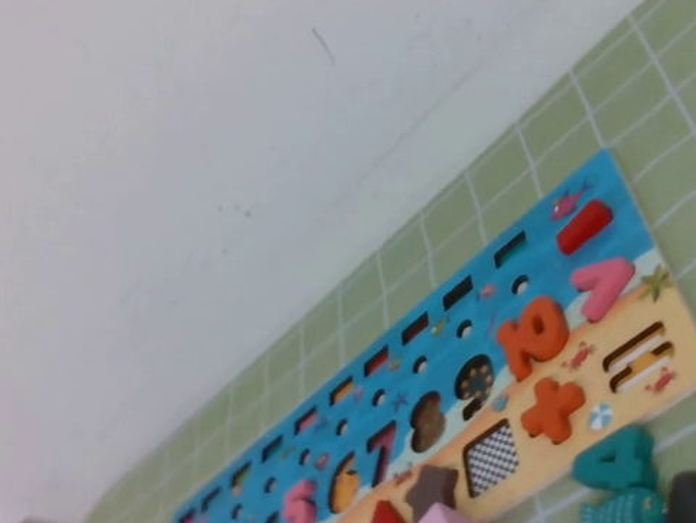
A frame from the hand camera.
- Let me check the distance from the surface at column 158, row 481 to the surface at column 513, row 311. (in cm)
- About 42.3cm.
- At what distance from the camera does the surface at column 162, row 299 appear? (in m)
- Maybe 0.733m.
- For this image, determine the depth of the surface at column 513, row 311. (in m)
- It's roughly 0.510m from the lens.
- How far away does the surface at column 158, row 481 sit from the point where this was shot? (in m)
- 0.789m, roughly.
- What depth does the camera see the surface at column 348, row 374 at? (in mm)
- It's roughly 620mm from the lens.
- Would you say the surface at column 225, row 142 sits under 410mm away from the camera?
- nope
